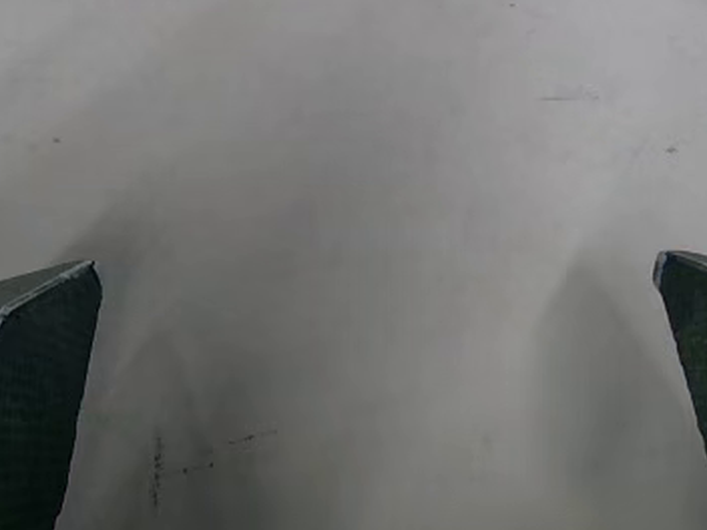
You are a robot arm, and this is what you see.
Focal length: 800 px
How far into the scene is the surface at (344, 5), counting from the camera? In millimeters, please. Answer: Approximately 157 mm.
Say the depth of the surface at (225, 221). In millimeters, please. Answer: Its depth is about 123 mm.
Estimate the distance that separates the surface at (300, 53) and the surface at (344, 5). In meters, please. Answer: Just about 0.018 m.
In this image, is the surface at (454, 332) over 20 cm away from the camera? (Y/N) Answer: N.
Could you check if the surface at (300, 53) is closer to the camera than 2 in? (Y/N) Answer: N.
